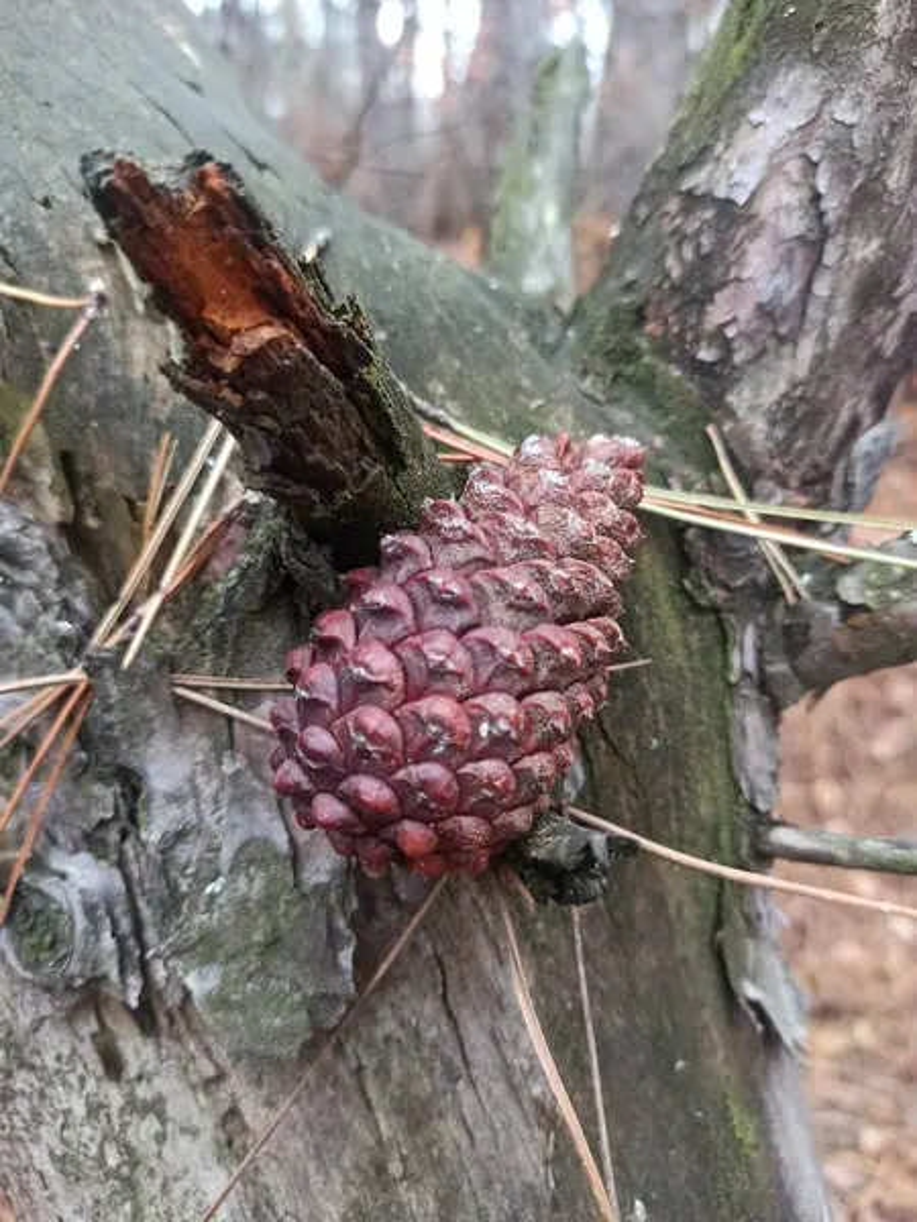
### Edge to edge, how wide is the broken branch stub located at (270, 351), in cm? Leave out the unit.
2

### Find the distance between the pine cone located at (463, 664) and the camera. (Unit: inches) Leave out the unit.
6

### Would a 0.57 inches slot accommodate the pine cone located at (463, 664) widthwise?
no

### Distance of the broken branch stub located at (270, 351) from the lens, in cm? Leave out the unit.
15

